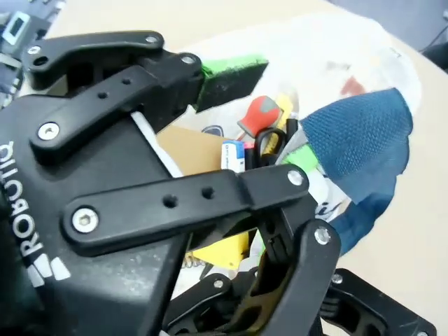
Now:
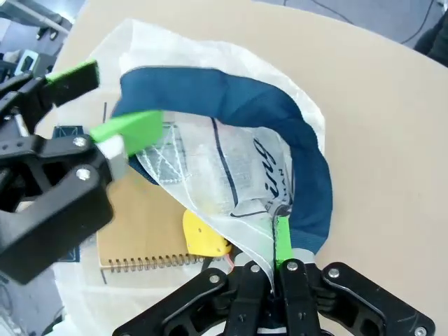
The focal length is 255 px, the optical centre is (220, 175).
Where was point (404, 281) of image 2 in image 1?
[401, 286]
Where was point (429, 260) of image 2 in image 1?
[425, 268]
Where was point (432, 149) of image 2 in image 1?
[441, 164]
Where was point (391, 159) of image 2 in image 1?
[405, 169]
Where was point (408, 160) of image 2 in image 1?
[419, 171]
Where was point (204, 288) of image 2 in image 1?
on the gripper
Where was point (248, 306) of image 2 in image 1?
on the gripper
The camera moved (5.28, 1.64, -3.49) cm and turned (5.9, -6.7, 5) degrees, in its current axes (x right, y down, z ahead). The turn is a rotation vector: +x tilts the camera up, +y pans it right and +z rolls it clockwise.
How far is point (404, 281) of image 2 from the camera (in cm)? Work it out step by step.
Same point in image 1: (401, 286)
Lens distortion: too large to triangulate
Depth ≈ 26.3 cm
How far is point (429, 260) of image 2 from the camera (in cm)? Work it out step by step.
Same point in image 1: (425, 268)
Lens distortion: too large to triangulate
Depth ≈ 25.5 cm
